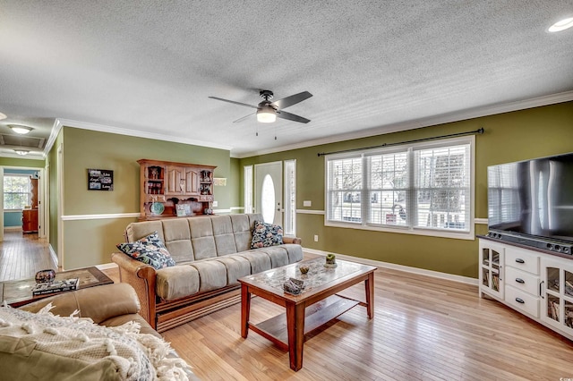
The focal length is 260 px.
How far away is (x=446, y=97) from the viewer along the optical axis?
10.6ft

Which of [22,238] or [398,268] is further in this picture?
[22,238]

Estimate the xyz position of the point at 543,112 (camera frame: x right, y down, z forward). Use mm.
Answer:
(3128, -955, 3225)

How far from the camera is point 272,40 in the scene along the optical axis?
205 centimetres

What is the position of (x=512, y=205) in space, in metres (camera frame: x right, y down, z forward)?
(2.55, 0.17, 2.99)

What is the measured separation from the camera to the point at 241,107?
12.0 feet

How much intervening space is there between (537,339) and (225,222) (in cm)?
354

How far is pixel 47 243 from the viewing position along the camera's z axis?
6758 millimetres

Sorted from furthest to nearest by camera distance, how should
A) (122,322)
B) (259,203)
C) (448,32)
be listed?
(259,203) → (448,32) → (122,322)

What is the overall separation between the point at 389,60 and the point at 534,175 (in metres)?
1.95

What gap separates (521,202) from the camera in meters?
2.88

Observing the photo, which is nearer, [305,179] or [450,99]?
[450,99]

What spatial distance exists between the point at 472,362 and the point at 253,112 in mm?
3582

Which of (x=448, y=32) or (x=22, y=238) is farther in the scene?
(x=22, y=238)

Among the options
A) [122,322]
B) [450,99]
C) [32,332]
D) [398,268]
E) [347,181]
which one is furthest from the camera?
[347,181]

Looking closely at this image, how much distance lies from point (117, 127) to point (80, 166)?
90 centimetres

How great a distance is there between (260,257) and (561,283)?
2.88m

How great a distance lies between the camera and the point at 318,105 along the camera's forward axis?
3545 mm

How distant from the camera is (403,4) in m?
1.67

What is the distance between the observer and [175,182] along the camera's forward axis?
517cm

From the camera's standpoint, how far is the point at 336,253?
5320 millimetres

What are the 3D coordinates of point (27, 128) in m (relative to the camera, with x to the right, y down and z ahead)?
(-4.43, -1.06, 4.52)

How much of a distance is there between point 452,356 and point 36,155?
10506 millimetres
